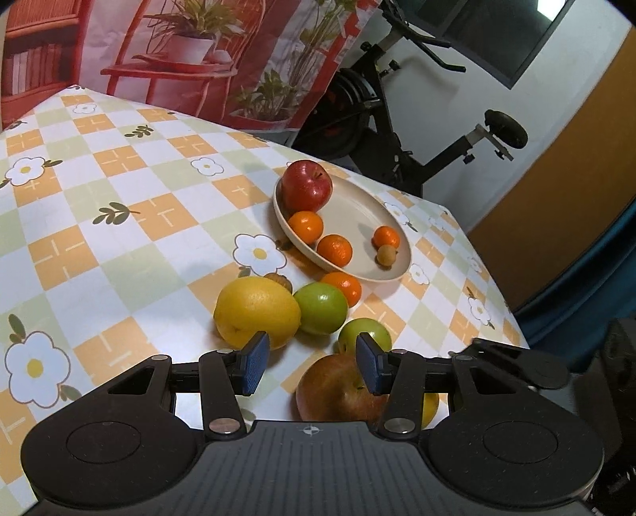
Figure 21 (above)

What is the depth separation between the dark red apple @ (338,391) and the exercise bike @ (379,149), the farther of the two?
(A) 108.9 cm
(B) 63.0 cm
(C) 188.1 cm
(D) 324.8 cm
(A)
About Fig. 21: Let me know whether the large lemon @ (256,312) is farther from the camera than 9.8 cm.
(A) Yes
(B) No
(A)
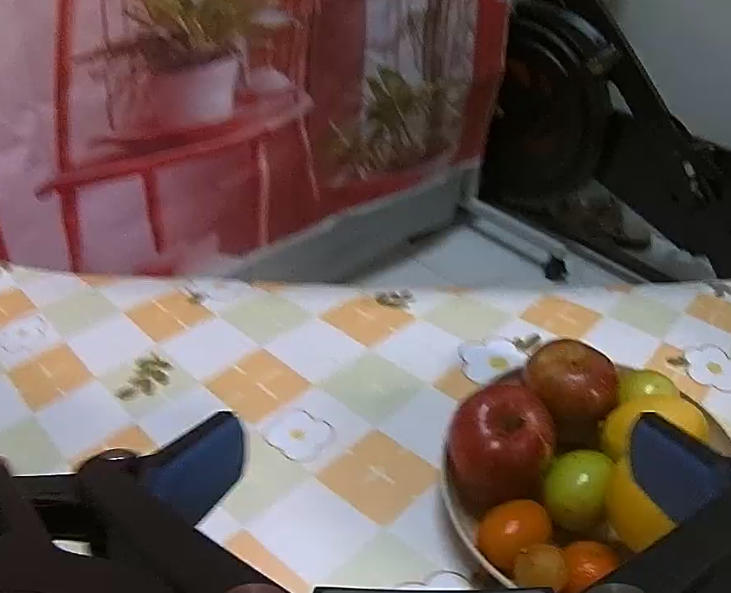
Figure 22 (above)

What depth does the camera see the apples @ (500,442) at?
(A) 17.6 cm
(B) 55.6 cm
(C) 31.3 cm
(C)
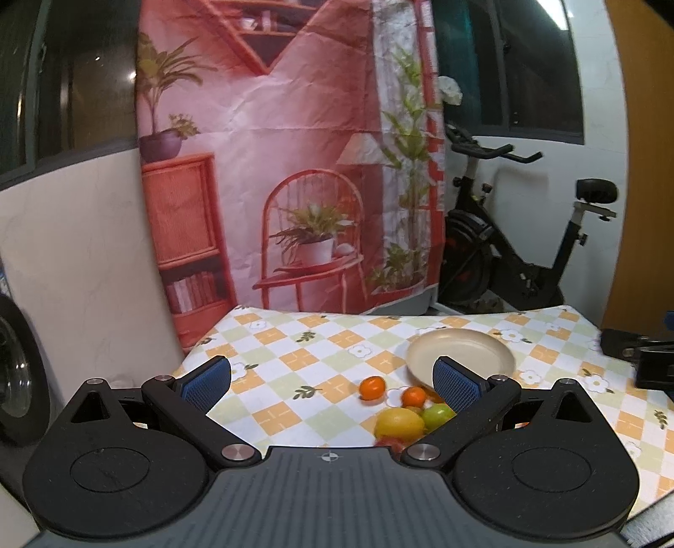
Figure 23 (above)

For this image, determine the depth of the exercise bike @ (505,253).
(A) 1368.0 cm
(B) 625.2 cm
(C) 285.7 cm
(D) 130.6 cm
(D)
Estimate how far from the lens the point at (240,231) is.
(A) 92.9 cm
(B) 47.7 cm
(A)
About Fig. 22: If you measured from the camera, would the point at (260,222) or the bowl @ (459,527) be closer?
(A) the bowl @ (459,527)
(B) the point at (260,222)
(A)
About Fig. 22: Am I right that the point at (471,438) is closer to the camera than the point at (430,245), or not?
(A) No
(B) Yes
(B)
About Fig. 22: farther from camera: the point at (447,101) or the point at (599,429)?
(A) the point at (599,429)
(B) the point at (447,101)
(B)
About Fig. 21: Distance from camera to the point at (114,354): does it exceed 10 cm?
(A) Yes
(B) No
(A)
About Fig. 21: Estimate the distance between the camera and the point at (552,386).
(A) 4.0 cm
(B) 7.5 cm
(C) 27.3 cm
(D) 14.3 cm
(D)
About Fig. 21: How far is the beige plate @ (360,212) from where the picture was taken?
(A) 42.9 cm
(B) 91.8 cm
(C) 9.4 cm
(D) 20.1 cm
(A)
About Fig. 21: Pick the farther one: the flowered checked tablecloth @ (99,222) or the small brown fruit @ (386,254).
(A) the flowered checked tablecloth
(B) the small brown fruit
(B)
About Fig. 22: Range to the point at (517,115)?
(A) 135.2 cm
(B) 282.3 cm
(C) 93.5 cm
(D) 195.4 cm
(A)
